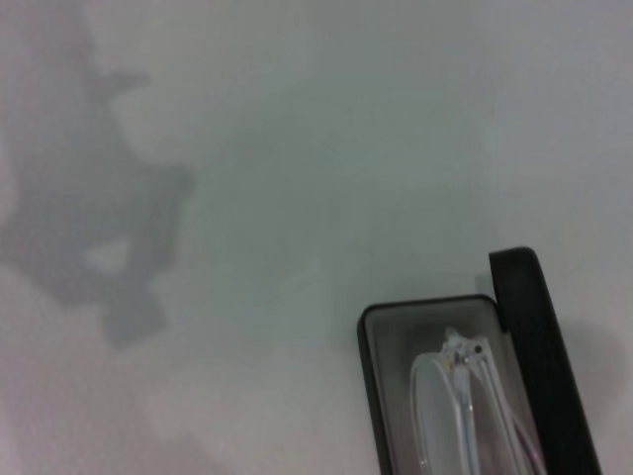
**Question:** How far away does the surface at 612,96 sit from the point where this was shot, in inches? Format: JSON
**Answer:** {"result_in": 14.7}

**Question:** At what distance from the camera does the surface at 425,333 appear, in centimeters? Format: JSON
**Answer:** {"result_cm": 27.0}

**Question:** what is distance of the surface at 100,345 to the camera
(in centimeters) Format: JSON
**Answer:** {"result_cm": 26.9}

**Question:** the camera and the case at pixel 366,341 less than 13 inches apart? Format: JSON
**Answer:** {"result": true}

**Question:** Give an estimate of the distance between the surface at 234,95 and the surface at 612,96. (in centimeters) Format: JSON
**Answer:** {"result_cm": 23.1}

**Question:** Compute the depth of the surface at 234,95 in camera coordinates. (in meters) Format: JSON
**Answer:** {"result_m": 0.336}

